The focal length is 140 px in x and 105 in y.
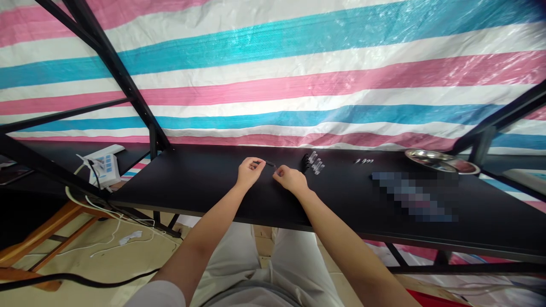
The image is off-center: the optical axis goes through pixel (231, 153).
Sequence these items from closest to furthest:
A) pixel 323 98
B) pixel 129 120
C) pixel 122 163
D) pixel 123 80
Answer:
pixel 323 98
pixel 123 80
pixel 122 163
pixel 129 120

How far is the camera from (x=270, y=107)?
0.451m

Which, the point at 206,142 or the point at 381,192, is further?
the point at 206,142

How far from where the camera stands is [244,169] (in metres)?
0.371

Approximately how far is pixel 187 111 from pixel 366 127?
0.632 m

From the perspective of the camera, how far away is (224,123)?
20.33 inches

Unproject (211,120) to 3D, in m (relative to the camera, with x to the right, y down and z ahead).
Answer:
(-0.078, -0.168, 0.516)

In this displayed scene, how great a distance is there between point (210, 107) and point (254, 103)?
15.0 cm

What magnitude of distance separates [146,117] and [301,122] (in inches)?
23.90

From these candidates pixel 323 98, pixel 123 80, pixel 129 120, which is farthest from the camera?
pixel 129 120

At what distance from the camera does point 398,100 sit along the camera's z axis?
1.244ft

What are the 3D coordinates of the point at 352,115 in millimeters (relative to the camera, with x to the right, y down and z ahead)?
(400, -167, 448)

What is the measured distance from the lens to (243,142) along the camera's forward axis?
23.67 inches

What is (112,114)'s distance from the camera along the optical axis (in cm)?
60.6

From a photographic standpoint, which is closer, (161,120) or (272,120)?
(272,120)

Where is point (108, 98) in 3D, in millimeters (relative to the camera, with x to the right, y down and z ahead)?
(-456, -274, 505)

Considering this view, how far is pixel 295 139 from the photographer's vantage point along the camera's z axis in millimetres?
547

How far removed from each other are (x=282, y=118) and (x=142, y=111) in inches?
21.44

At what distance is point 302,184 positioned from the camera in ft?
1.161

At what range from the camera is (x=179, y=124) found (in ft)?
1.879

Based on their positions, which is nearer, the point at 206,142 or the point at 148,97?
the point at 148,97

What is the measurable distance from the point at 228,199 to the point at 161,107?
513 mm

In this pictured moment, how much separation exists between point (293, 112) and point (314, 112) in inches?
2.52
